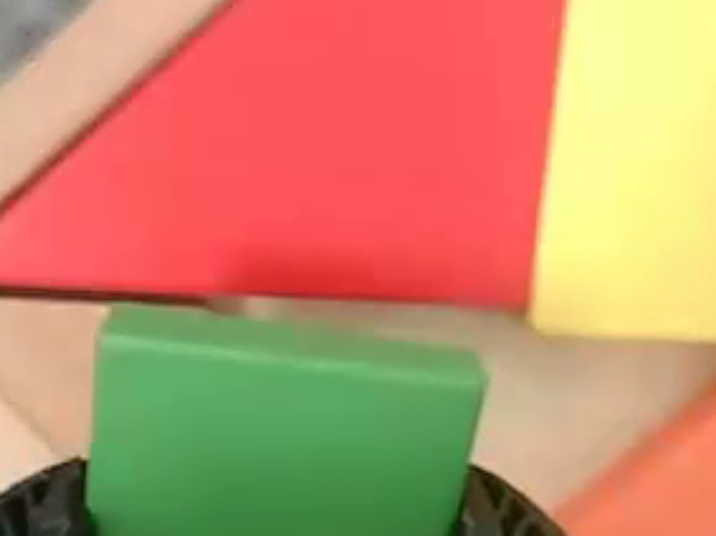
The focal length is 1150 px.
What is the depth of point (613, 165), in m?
0.14
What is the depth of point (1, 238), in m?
0.14
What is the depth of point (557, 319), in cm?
14.5
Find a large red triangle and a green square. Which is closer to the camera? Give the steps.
Large red triangle: at (340, 142), depth ≈ 14.0 cm
Green square: at (279, 466), depth ≈ 11.4 cm
Compare the depths: 11.4 < 14.0
Closer: green square
